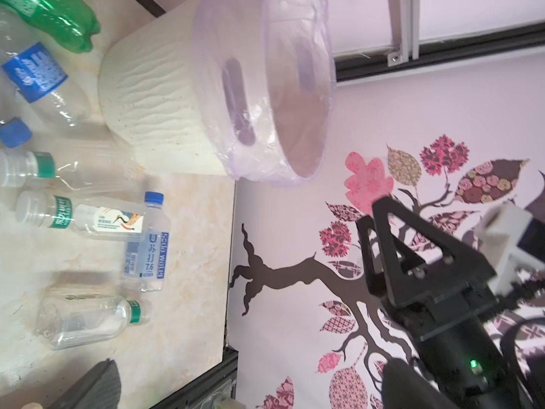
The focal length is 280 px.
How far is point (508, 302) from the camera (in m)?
0.23
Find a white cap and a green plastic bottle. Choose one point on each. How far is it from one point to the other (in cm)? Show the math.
White cap: at (33, 202), depth ≈ 33.1 cm
Green plastic bottle: at (49, 8), depth ≈ 32.8 cm
Offset across the image ≈ 21.2 cm
Depth offset = 33.1 - 32.8 = 0.3 cm
Total distance = sqrt(offset across the image^2 + depth offset^2) = sqrt(21.2^2 + 0.3^2) = 21.2 cm
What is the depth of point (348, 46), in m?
0.67
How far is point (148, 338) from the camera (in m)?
0.54
